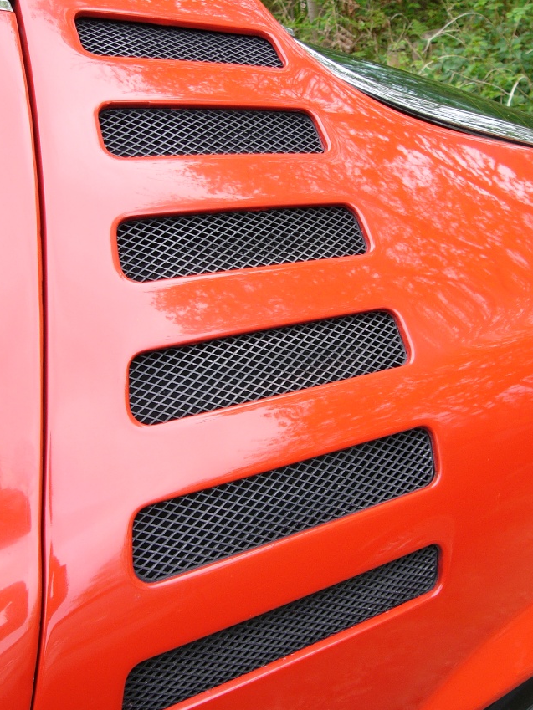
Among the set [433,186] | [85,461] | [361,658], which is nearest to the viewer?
[85,461]

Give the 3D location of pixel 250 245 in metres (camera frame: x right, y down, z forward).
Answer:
(-0.02, -0.16, 1.04)

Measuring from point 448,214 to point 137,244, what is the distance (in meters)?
0.54

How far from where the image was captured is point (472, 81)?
5647 mm

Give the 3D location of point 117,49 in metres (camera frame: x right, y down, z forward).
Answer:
(-0.23, -0.47, 1.12)

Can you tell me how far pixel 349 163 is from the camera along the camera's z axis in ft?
3.82

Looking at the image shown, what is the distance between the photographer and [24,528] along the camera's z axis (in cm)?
80

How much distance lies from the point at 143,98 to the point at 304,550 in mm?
684

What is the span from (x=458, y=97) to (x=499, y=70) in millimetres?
4365

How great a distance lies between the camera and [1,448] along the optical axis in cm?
83

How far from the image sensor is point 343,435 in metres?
0.97

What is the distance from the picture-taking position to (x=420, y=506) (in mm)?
1015

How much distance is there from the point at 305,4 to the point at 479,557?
9739mm

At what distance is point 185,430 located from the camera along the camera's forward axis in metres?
0.88

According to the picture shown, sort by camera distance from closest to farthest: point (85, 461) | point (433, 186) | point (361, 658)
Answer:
1. point (85, 461)
2. point (361, 658)
3. point (433, 186)

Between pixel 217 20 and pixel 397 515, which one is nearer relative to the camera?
pixel 397 515

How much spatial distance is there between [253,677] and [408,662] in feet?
0.86

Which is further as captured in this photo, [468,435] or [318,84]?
[318,84]

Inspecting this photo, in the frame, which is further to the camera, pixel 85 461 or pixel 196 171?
pixel 196 171

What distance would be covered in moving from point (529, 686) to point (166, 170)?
1.05 metres

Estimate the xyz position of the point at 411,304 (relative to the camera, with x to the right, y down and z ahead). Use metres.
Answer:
(0.22, -0.08, 1.09)

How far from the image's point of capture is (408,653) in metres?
1.04

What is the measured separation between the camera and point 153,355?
916 millimetres
